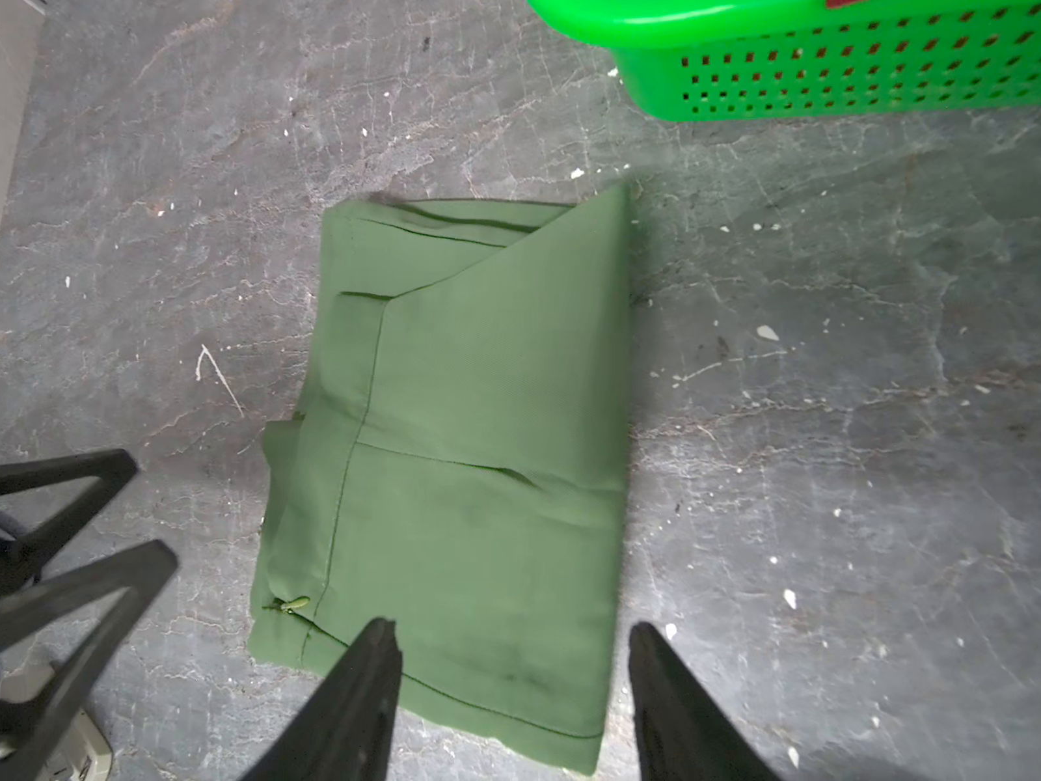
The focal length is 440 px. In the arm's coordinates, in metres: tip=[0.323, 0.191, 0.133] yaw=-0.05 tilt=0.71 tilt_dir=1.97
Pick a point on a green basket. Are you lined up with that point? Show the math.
Green basket: pixel (735, 58)
Where the gripper would land, going straight down: (602, 552)
Gap right in the picture ≈ 0.060 m
Gap up in the picture ≈ 0.173 m
Picture right, in the arm's axes = (cos(yaw), sin(yaw)) = (cos(-0.05), sin(-0.05)) = (0.999, -0.050)
Picture up, in the arm's axes = (-sin(yaw), cos(yaw)) = (0.050, 0.999)
Move = gap right × picture right + gap up × picture up = 0.060 × (0.999, -0.050) + 0.173 × (0.050, 0.999) = (0.069, 0.170) m
Target = tip + move = (0.323, 0.191) + (0.069, 0.170) = (0.392, 0.361) m
Length of the move = √(0.069² + 0.170²) = 0.183 m
Lined up (within 0.02 m)? 0.183 ≥ 0.02, so no
